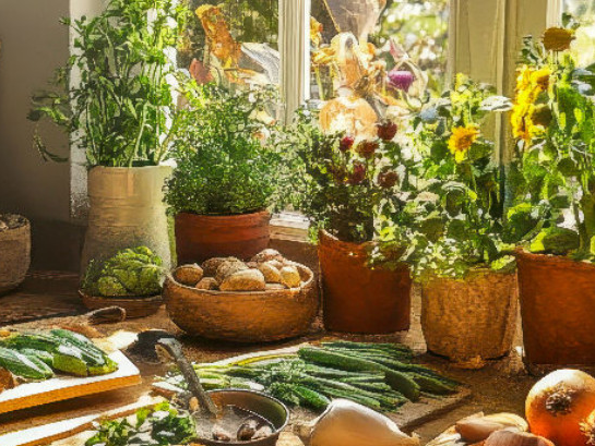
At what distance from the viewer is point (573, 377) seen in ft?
5.34

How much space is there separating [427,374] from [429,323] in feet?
0.36

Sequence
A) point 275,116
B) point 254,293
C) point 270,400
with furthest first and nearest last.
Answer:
point 275,116 → point 254,293 → point 270,400

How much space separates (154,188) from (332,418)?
737 millimetres

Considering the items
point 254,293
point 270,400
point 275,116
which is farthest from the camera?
point 275,116

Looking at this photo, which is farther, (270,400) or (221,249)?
(221,249)

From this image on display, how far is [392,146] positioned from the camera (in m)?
2.07

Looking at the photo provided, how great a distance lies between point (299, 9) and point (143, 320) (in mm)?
565

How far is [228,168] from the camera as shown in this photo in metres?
2.17

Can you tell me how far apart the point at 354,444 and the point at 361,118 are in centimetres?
81

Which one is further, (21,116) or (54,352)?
(21,116)

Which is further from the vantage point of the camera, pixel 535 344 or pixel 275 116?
pixel 275 116

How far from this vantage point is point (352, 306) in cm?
209

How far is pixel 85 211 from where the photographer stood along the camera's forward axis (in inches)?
98.5

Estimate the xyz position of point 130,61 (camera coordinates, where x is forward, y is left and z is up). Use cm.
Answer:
(227, 26, 26)

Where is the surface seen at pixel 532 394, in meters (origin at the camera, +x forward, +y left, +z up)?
(1.64, -0.26, -0.19)

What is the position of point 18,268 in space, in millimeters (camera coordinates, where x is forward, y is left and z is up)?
(2295, 448, -74)

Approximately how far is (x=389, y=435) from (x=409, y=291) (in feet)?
1.59

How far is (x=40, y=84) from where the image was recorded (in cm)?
246

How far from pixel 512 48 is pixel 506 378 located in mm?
524

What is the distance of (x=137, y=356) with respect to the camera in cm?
201

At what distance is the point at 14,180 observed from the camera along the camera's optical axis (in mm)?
2539

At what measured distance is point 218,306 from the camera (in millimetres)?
2004
